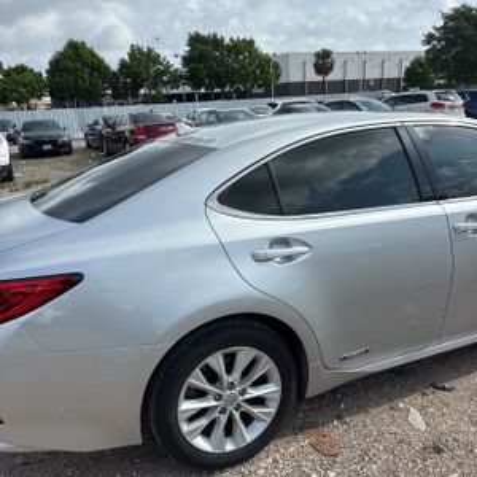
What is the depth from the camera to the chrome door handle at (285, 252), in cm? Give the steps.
Edge pixels: (252, 251), (311, 251)
Real size across the view: about 24.1 cm
Size in pixels = 311 - 252 = 59 px
Focal length: about 480 px
Depth = focal length * real size / size in pixels = 480 * 24.1 / 59 = 196.1 cm
